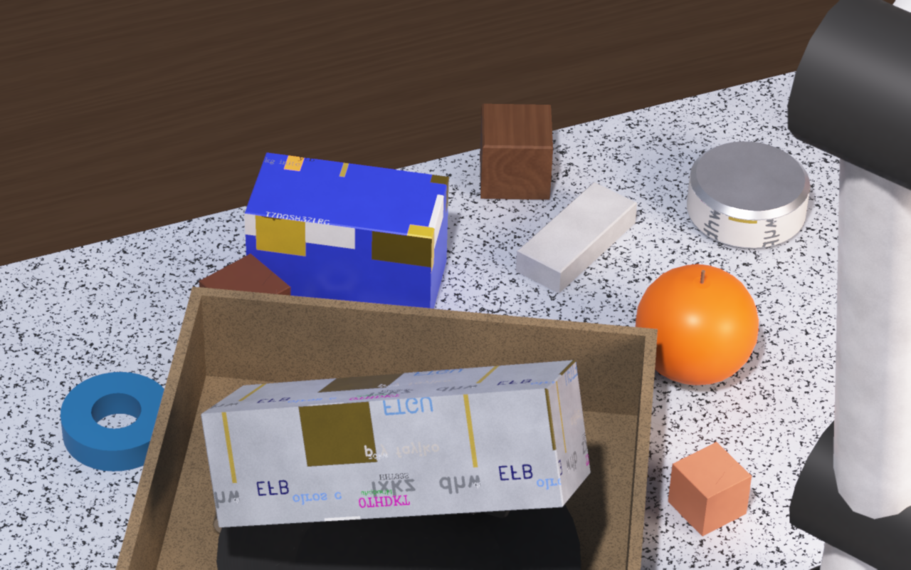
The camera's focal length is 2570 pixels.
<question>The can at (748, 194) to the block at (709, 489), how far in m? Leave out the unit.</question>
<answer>0.29</answer>
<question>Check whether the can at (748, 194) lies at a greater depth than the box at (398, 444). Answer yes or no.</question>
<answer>Yes</answer>
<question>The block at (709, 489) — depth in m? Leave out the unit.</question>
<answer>1.59</answer>
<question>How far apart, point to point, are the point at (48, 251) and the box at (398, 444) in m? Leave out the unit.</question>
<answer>1.55</answer>
